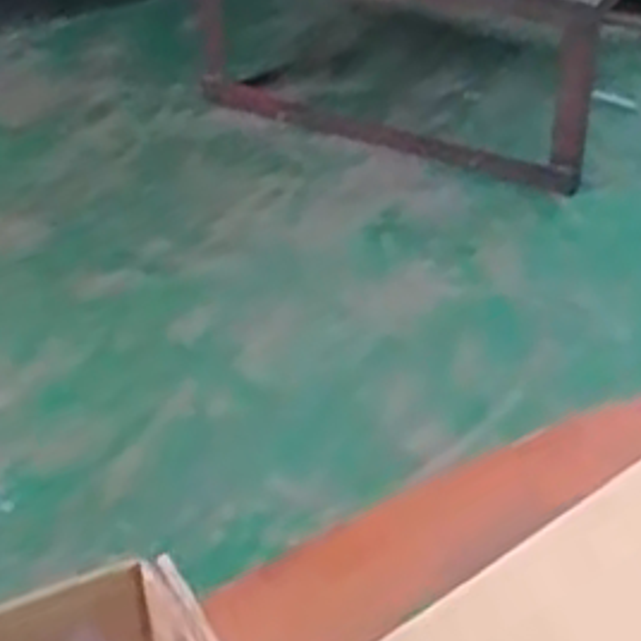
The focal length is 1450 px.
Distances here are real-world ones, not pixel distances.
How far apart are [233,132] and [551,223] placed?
0.438 m

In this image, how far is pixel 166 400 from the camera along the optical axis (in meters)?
1.482

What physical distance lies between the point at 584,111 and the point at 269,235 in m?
0.440

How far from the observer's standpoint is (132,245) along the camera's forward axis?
5.411 ft

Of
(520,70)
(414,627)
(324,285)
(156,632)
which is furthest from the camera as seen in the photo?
(520,70)

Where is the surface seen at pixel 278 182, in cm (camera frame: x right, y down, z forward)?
(-5.0, -16.6, 174.6)

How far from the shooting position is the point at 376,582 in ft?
1.865

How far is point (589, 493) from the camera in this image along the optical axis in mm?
601

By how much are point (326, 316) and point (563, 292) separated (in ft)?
0.926

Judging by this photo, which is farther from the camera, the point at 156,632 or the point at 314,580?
the point at 314,580

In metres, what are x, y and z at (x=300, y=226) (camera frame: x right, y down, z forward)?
(-0.023, -0.110, 1.693)

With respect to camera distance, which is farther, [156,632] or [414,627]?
[414,627]

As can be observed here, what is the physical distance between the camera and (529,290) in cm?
165.1

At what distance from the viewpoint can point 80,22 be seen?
6.727 feet

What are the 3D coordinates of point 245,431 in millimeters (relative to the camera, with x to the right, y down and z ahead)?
(-76, 112, 1476)

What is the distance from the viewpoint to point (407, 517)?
0.584 metres

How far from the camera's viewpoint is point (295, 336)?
5.115 feet

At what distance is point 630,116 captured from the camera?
189.9cm

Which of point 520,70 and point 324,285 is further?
point 520,70

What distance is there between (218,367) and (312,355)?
3.95 inches

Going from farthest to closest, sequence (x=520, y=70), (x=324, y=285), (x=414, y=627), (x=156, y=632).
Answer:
(x=520, y=70)
(x=324, y=285)
(x=414, y=627)
(x=156, y=632)

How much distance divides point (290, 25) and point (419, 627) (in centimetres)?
173.1

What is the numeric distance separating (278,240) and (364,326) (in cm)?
16.1
